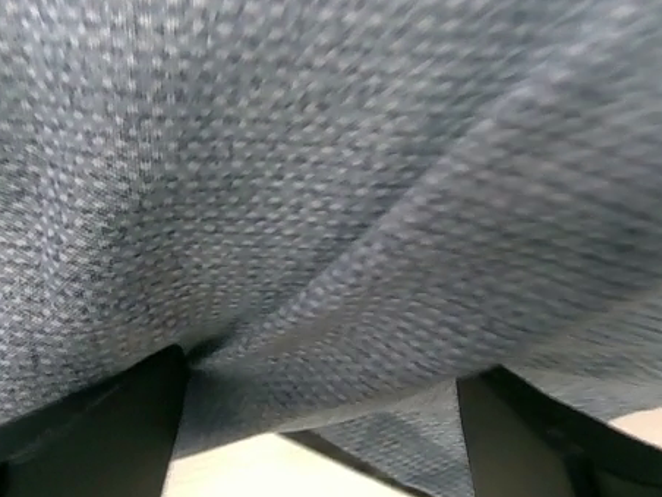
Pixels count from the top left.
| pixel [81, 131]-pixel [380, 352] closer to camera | Pixel [81, 131] |
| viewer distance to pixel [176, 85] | 8.2 cm |
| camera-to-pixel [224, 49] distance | 8.0 cm |
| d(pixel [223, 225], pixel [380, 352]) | 3.9 cm |
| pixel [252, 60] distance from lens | 8.1 cm |
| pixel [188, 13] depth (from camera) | 7.7 cm |
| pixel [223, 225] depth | 9.7 cm |
